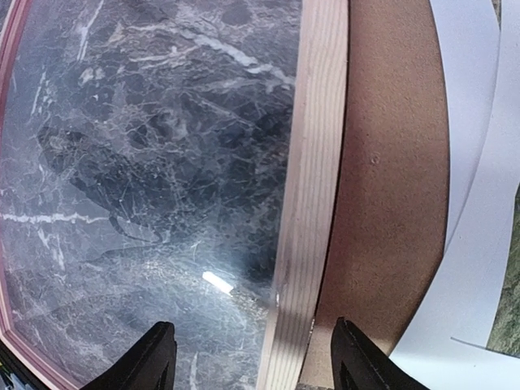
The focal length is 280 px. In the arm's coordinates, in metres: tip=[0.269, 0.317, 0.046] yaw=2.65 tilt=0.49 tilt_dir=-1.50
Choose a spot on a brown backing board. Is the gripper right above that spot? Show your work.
Brown backing board: pixel (390, 162)
Spot straight below the gripper: (273, 302)
Offset right in the image ~ 0.051 m
Offset up in the image ~ 0.064 m
Image right, in the arm's axes = (cos(yaw), sin(yaw)) = (cos(2.65), sin(2.65)) = (-0.882, 0.472)
Image up, in the arm's axes = (-sin(yaw), cos(yaw)) = (-0.472, -0.882)
Move = offset right * image right + offset up * image up = 0.051 * (-0.882, 0.472) + 0.064 * (-0.472, -0.882) = (-0.075, -0.032) m
New position = tip + move = (0.269, 0.317) + (-0.075, -0.032) = (0.194, 0.285) m
Distance to move = sqrt((-0.075)**2 + (-0.032)**2) = 0.082 m
Lined up (within 0.02 m)? 0.082 >= 0.02, so no
